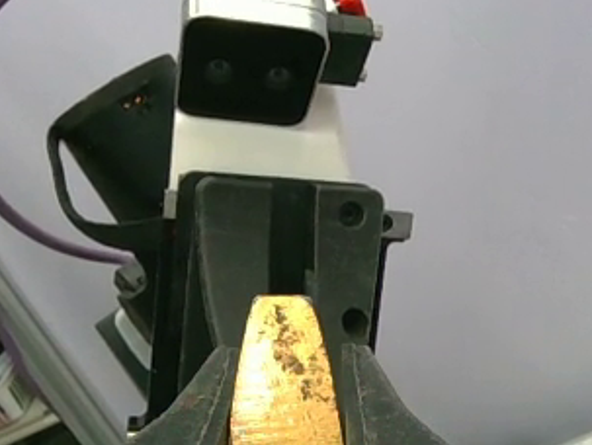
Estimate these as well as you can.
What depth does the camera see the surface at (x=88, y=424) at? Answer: ~74.7 cm
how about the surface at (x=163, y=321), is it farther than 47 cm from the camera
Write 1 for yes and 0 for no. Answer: 0
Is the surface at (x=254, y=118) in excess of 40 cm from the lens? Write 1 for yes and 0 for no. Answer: 0
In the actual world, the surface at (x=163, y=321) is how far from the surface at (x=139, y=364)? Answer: ~35.5 cm
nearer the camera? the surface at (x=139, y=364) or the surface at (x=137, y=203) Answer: the surface at (x=137, y=203)
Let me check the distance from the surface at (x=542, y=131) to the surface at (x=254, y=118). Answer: ~49.4 cm
